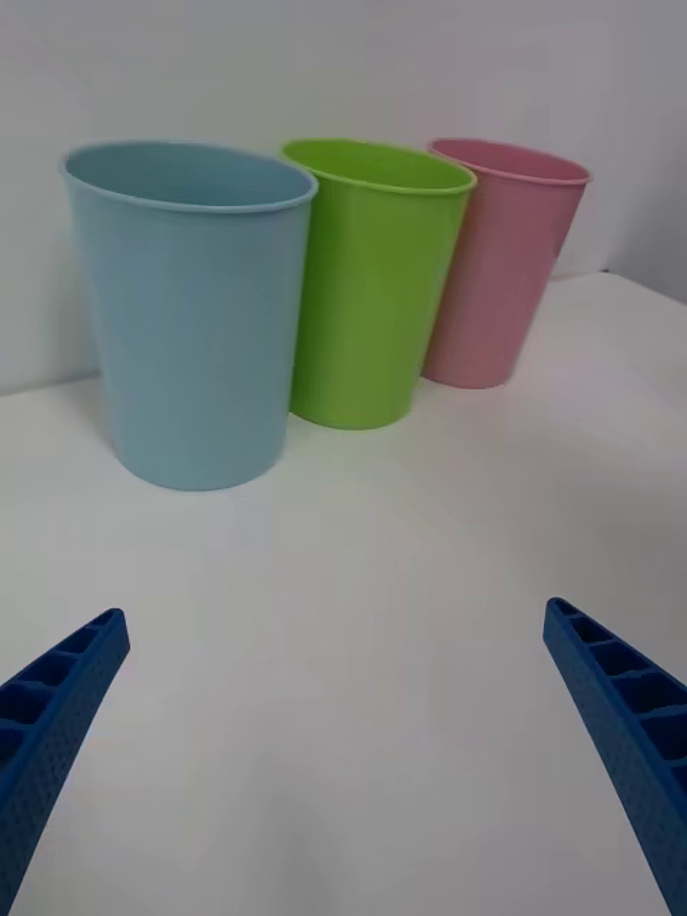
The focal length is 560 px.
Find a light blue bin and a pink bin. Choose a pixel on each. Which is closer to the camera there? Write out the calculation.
Light blue bin: pixel (186, 308), depth ≈ 33.0 cm
Pink bin: pixel (501, 266), depth ≈ 53.8 cm
Compare the depths: 33.0 < 53.8
Answer: light blue bin
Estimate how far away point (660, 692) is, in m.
0.121
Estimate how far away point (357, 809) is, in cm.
28.7
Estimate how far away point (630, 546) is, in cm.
46.8
